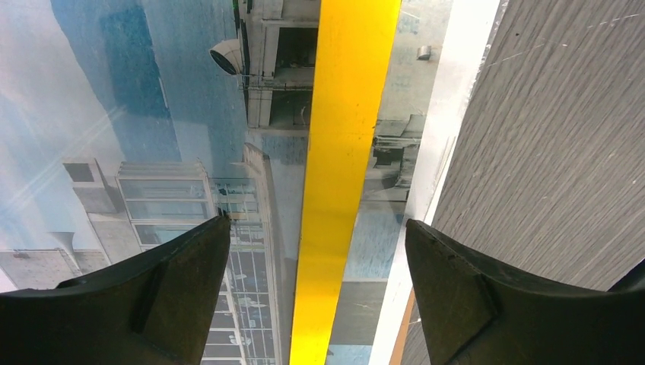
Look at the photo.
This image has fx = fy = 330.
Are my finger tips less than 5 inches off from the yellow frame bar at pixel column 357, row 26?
yep

